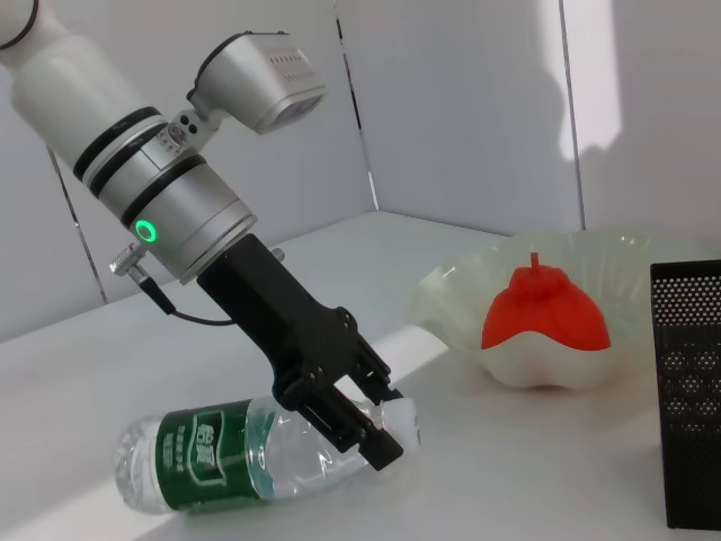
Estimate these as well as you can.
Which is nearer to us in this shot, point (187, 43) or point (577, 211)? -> point (577, 211)
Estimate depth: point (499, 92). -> approximately 28.3 inches
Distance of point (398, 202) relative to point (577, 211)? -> approximately 13.2 inches
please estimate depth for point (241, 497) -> approximately 15.2 inches
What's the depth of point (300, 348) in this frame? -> approximately 13.4 inches
